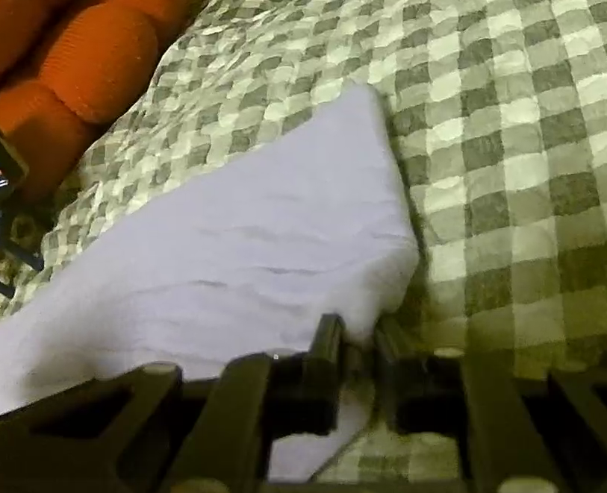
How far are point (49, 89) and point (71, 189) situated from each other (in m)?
0.094

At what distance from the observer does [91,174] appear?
46.2cm

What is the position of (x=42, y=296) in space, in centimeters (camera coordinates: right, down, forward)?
(-16.9, 3.5, 33.3)

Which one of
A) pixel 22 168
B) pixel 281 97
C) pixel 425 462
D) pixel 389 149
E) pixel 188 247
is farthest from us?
pixel 22 168

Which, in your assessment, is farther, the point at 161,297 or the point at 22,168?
the point at 22,168

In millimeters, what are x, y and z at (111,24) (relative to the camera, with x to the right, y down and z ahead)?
(-180, -198, 459)

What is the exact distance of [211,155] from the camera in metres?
0.322

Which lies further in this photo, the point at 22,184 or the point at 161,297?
the point at 22,184

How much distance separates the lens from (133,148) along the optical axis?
398 mm

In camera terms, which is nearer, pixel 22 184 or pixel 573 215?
pixel 573 215

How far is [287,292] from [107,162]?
0.308 meters

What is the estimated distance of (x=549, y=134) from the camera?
0.650 feet

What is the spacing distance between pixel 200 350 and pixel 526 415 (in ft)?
0.534

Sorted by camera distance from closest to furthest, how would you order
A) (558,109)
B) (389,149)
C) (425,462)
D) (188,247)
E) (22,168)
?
(425,462)
(558,109)
(389,149)
(188,247)
(22,168)

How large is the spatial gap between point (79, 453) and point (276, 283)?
6.07 inches

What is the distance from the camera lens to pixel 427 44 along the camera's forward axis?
272mm

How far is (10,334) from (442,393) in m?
0.341

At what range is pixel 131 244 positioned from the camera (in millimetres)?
290

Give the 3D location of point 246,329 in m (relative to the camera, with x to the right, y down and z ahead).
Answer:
(-0.022, 0.031, 0.208)

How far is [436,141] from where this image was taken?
234 mm

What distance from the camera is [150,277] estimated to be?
10.58 inches

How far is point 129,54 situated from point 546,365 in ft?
1.430

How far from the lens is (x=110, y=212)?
375 mm
